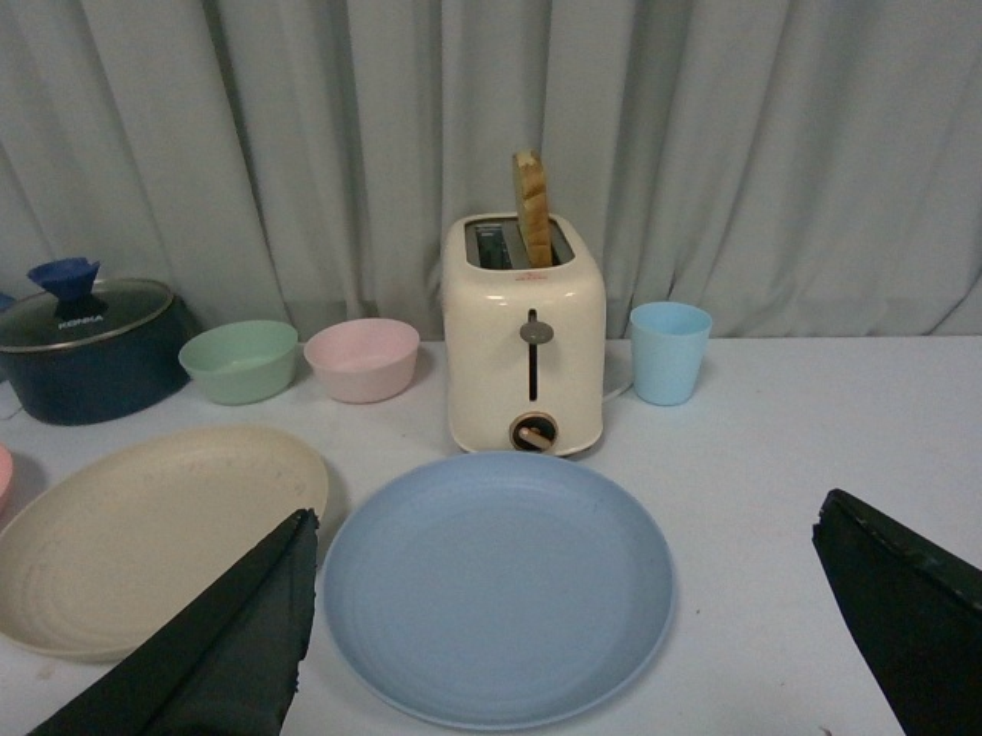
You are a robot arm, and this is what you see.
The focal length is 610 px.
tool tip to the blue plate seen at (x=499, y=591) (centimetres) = 32.6
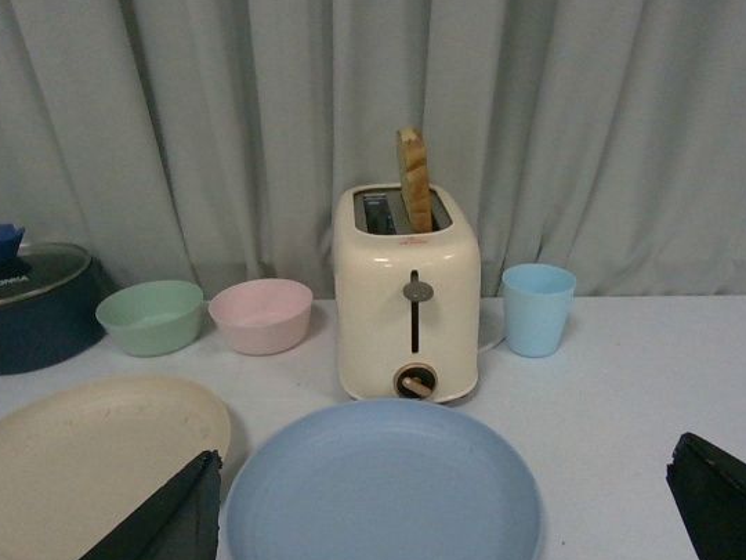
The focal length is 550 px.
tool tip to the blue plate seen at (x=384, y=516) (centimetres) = 33.1
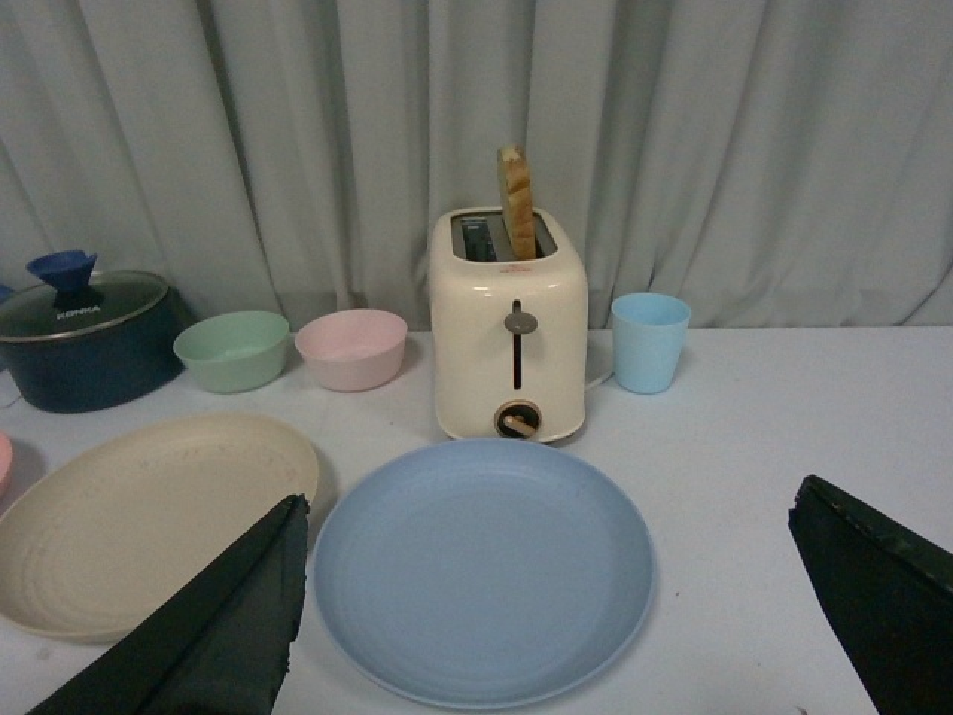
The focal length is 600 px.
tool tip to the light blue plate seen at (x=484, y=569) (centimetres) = 32.8
